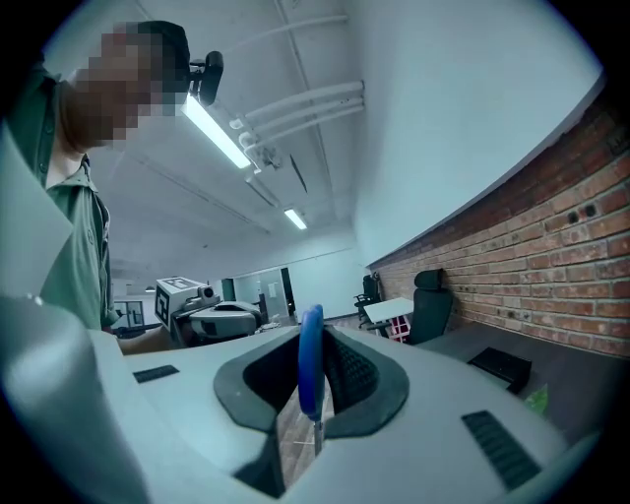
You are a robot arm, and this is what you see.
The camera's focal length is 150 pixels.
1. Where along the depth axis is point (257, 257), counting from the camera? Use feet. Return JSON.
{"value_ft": 15.8}
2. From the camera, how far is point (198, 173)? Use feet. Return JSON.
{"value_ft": 6.4}
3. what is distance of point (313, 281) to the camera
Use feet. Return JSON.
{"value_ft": 14.8}
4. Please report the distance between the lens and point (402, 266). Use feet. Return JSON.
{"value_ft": 5.8}
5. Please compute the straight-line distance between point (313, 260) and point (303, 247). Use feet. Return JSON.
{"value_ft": 1.7}
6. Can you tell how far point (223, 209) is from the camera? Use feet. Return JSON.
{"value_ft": 9.8}
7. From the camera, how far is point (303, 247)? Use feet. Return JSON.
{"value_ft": 15.3}
